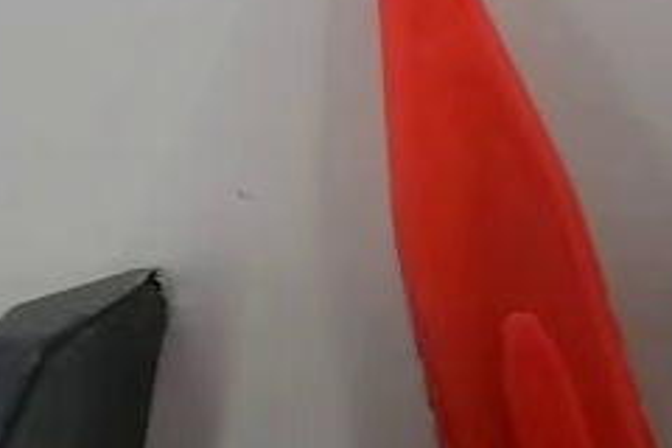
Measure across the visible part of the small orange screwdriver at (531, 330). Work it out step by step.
Physical size ~ 1.7 cm
Edges: (420, 358), (611, 311)
Size in the image = sqrt((611 - 420)**2 + (358 - 311)**2) = 197 px
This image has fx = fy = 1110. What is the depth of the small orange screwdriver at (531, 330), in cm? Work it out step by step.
Depth = focal length * physical size / size in the image = 1110 * 1.7 / 197 = 9.6 cm
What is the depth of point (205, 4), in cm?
11.6
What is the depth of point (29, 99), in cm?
11.1
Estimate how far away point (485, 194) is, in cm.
9.8
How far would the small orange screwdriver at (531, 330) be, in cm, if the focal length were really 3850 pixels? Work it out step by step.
Depth = focal length * physical size / size in the image = 3850 * 1.7 / 197 = 33.2 cm
